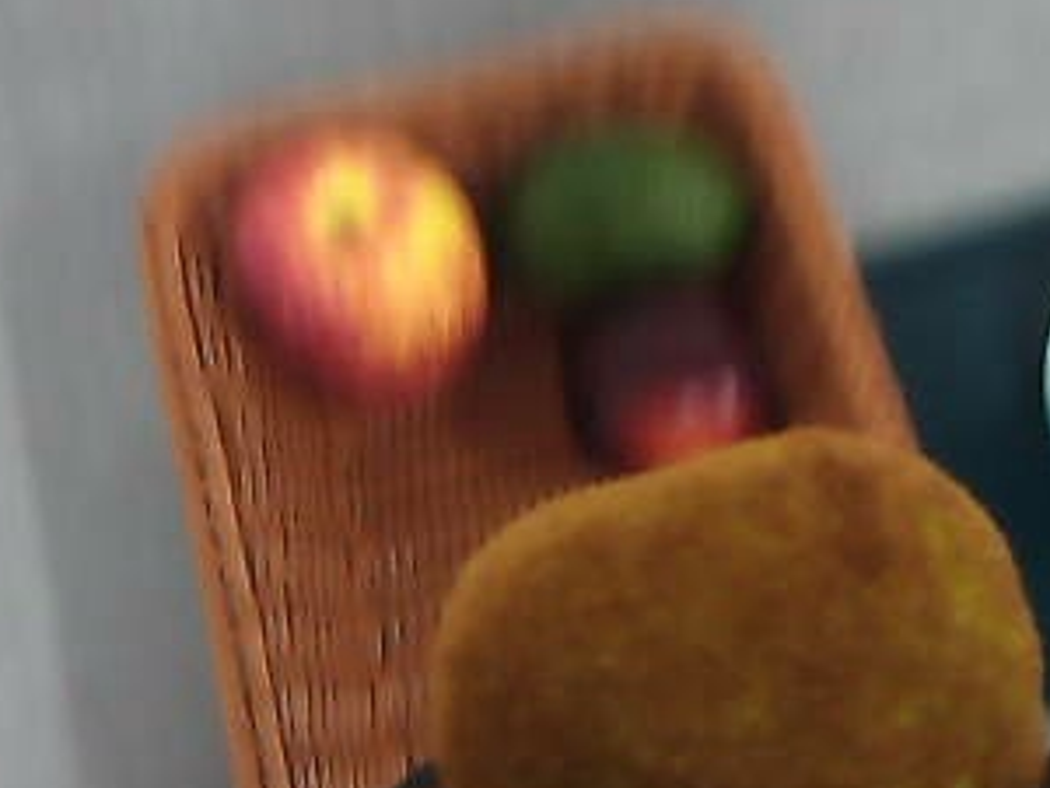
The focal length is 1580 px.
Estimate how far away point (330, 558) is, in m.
0.466
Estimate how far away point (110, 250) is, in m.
0.530
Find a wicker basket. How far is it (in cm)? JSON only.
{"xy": [337, 516], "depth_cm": 47.6}
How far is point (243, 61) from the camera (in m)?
0.555
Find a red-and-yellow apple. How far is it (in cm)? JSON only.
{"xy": [355, 243], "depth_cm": 44.4}
